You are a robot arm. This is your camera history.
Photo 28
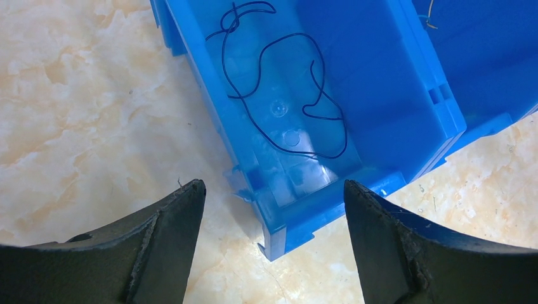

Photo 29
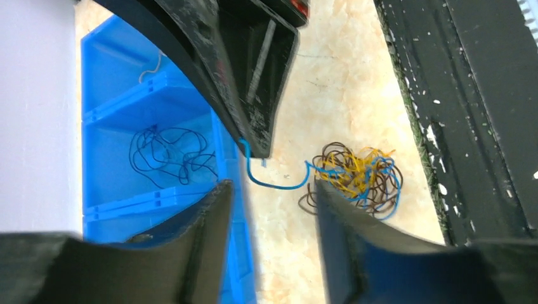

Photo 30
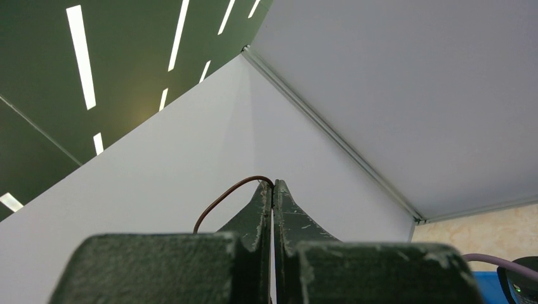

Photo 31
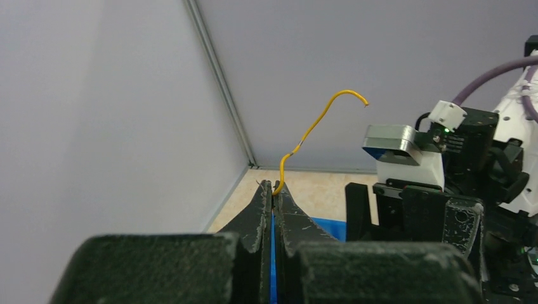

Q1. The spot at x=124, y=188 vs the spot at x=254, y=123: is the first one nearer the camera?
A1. yes

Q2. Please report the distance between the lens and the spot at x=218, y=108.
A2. 0.967 meters

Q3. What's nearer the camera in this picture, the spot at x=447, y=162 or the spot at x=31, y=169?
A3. the spot at x=447, y=162

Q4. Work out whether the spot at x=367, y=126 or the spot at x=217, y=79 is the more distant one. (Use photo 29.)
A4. the spot at x=367, y=126

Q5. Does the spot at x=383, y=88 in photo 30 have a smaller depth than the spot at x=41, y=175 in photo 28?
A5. no

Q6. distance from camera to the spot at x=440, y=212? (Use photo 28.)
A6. 0.321 meters

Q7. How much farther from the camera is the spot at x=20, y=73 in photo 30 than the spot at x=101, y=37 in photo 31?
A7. 1.267 meters

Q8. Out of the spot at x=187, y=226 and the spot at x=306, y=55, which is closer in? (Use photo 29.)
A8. the spot at x=187, y=226

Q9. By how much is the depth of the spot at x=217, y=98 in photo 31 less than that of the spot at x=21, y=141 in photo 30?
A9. 1.248 meters

